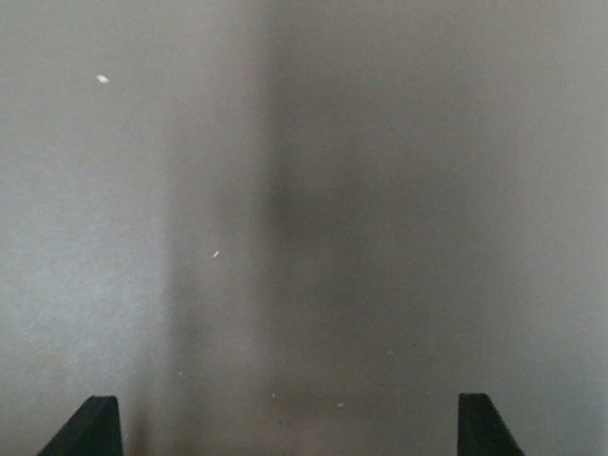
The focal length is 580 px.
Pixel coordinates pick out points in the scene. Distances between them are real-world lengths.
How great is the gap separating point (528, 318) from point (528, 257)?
0.116 feet

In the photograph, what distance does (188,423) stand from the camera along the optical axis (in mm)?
299

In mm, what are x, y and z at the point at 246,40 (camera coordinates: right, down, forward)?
(-30, -99, 304)

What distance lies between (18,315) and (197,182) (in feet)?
0.362

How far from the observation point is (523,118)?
333 mm

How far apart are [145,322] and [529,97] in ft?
0.817

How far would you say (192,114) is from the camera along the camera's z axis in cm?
30.0

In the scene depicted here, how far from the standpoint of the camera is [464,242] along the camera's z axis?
1.073 feet

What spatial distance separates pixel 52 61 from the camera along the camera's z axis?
287 mm

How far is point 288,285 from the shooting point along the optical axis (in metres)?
0.309

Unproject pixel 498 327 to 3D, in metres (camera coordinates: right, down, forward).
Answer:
(0.111, 0.057, 0.331)

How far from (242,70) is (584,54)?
20.3 centimetres

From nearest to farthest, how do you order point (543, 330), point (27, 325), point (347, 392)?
1. point (27, 325)
2. point (347, 392)
3. point (543, 330)

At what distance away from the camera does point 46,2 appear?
28.6 cm

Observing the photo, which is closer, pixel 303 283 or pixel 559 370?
pixel 303 283

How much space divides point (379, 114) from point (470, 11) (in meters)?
0.081

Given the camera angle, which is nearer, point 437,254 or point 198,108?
point 198,108

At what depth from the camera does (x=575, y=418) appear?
0.339m

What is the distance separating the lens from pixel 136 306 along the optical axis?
295mm

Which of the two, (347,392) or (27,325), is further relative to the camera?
(347,392)

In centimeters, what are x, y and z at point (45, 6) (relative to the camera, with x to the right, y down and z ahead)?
(-12.9, -11.1, 28.6)

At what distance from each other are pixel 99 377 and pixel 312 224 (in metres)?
0.135

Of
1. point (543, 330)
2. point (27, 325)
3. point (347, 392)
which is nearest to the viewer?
point (27, 325)
